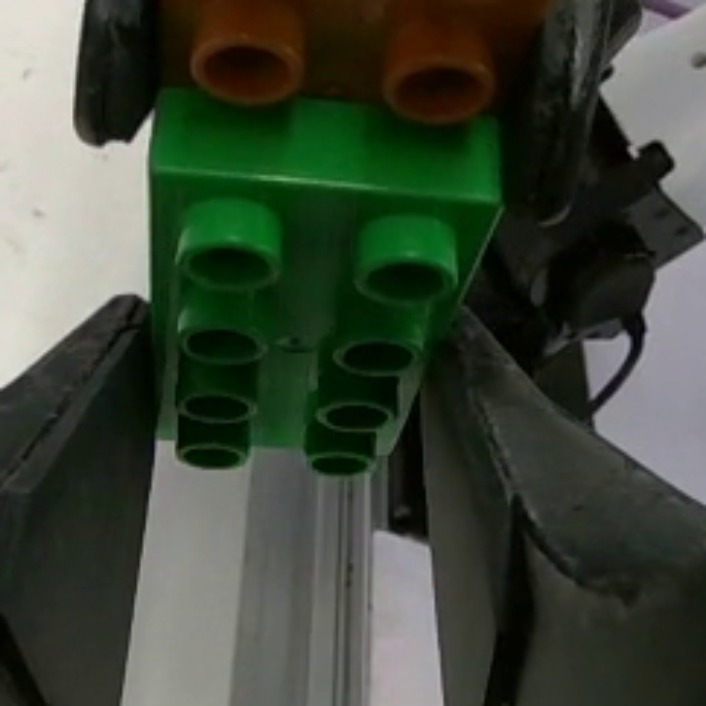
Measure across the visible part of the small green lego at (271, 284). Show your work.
True size ≈ 3.1 cm
Edges: (153, 276), (459, 297)
Apparent size = sqrt((459 - 153)^2 + (297 - 276)^2) = 307 px
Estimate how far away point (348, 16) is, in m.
0.092
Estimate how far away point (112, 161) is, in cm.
51.4
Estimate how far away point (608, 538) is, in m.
0.073
